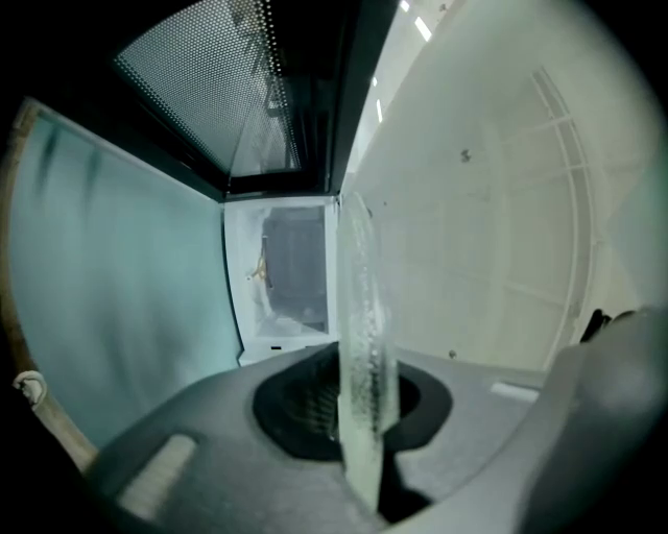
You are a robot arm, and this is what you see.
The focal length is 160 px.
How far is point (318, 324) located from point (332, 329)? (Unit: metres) 0.035 m
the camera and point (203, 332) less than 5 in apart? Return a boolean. false
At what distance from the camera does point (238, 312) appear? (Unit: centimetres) 32.4 cm
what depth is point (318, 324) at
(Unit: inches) 14.2 in
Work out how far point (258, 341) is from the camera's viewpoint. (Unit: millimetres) 330 mm
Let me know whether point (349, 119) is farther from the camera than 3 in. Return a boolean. true
